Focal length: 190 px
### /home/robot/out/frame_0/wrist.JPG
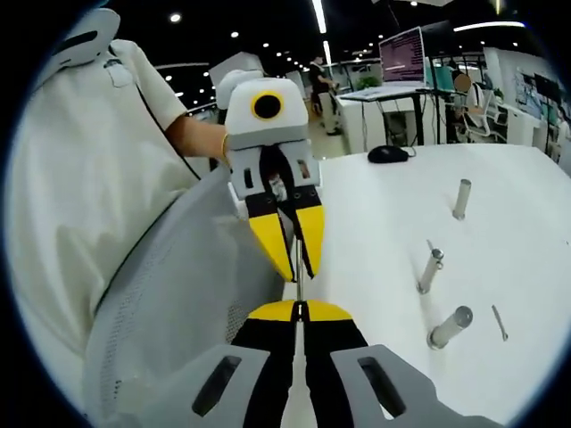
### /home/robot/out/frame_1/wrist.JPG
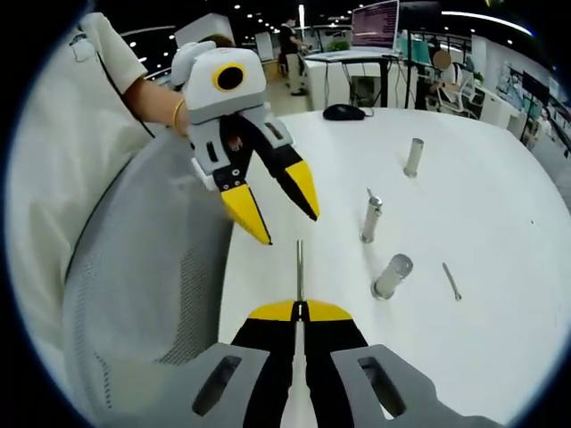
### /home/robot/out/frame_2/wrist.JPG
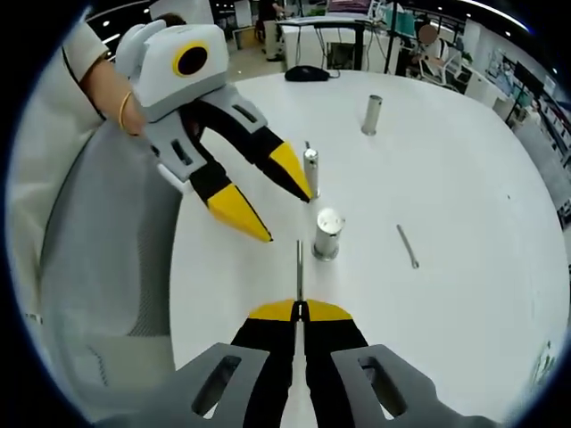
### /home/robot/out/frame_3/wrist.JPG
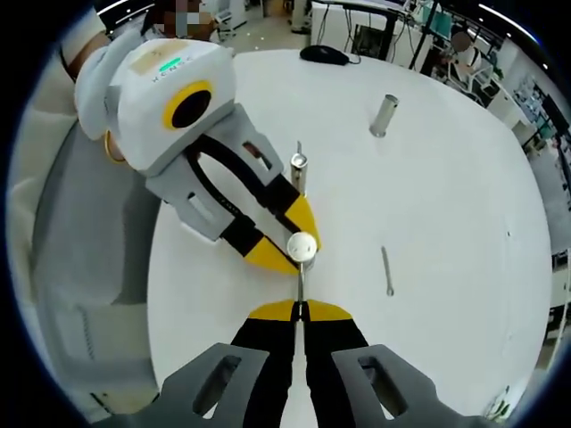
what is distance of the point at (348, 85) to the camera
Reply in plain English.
27.7 centimeters, roughly.
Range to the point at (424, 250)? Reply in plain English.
Looks like 17.9 centimeters.
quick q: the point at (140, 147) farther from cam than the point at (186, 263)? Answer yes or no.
No
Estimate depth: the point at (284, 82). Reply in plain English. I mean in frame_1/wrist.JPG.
I'd estimate 407.2 centimeters.
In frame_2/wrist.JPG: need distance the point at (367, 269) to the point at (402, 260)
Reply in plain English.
Best guess: 4.2 centimeters.
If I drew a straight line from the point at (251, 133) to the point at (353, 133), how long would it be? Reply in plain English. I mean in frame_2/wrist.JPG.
Around 19.4 centimeters, point to point.
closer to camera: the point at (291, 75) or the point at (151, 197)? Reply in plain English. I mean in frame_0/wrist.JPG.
I'd say the point at (151, 197).
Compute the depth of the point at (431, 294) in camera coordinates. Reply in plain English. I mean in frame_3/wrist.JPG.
Depth: 16.2 centimeters.
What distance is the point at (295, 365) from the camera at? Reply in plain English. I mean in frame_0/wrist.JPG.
Depth: 15.1 centimeters.
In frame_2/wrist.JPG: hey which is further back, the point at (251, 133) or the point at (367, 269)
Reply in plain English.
The point at (367, 269) is farther.
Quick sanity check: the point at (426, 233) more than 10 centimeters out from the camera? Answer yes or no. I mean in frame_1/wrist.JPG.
Yes
